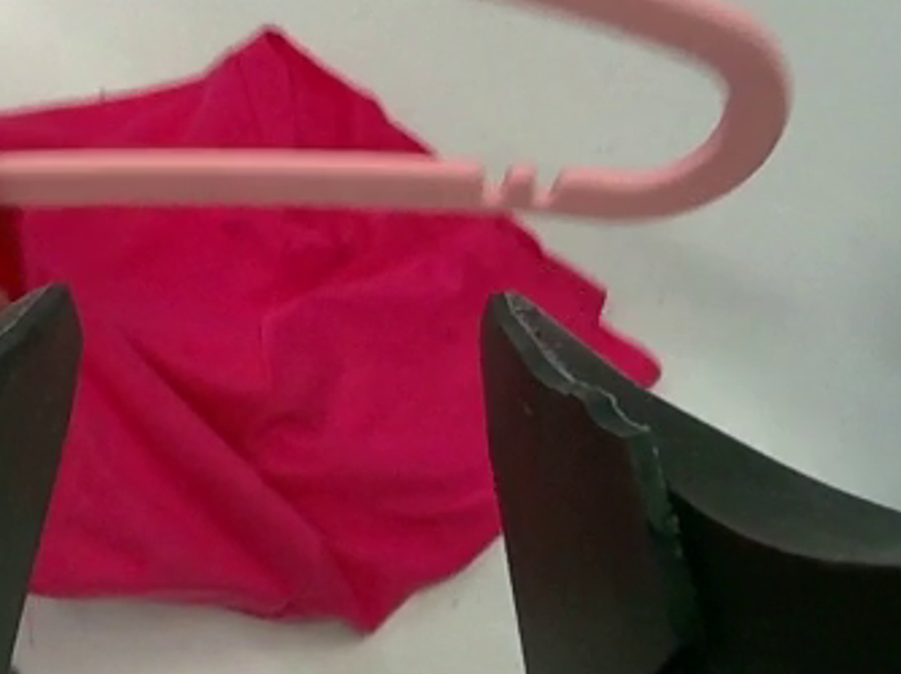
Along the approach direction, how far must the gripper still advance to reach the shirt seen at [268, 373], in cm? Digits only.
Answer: 13.6
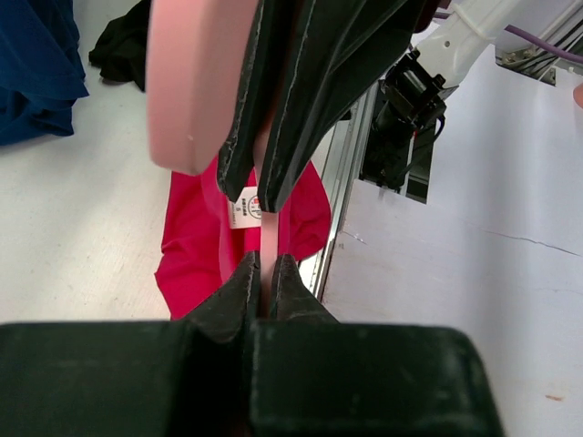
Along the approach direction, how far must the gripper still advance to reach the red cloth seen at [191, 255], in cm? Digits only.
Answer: 16.5
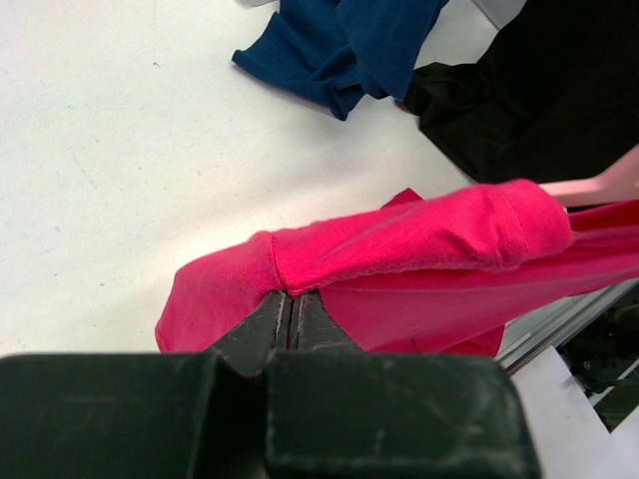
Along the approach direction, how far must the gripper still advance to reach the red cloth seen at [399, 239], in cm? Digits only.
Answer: 0.8
